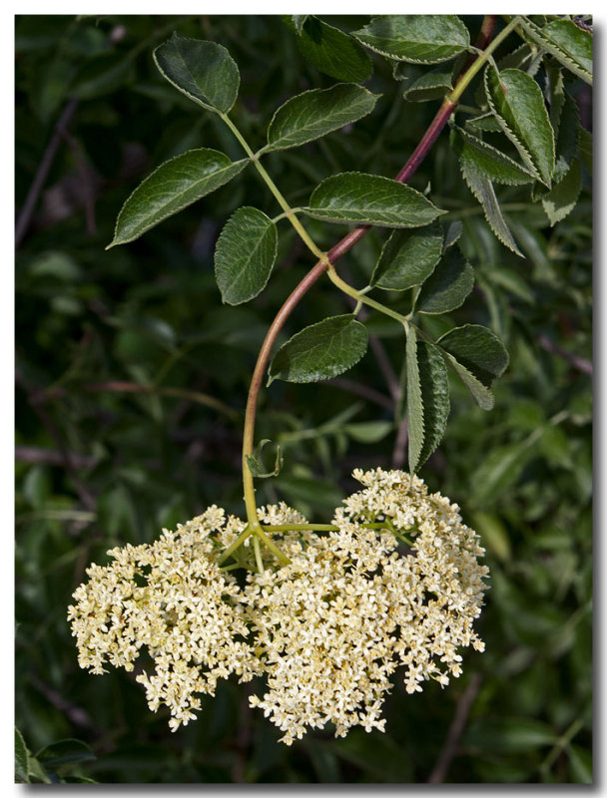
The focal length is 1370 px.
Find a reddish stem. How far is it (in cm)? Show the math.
Position in the image: (338, 253)
Edge pixels: (247, 493), (494, 18)
Size in pixels = √((494 - 247)² + (493 - 18)²) = 535 px
Real size ≈ 18.3 cm
Depth = focal length × real size / size in pixels = 1370 × 18.3 / 535 = 46.9 cm
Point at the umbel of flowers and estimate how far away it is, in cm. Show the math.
Position in the image: (293, 606)
Edge pixels: (74, 633), (484, 586)
Size in pixels = √((484 - 74)² + (633 - 586)²) = 413 px
Real size ≈ 13.6 cm
Depth = focal length × real size / size in pixels = 1370 × 13.6 / 413 = 45.1 cm
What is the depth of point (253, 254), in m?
0.469
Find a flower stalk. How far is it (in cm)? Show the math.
Position in the image: (341, 246)
Edge pixels: (250, 530), (489, 15)
Size in pixels = √((489 - 250)² + (530 - 15)²) = 568 px
Real size ≈ 19.4 cm
Depth = focal length × real size / size in pixels = 1370 × 19.4 / 568 = 46.8 cm
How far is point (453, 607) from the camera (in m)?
0.454
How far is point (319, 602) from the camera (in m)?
0.438
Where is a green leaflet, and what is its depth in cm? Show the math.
Position in the image: (424, 398)
Edge pixels: (409, 325), (424, 462)
Size in pixels = √((424 - 409)² + (462 - 325)²) = 138 px
Real size ≈ 4.7 cm
Depth = focal length × real size / size in pixels = 1370 × 4.7 / 138 = 46.7 cm
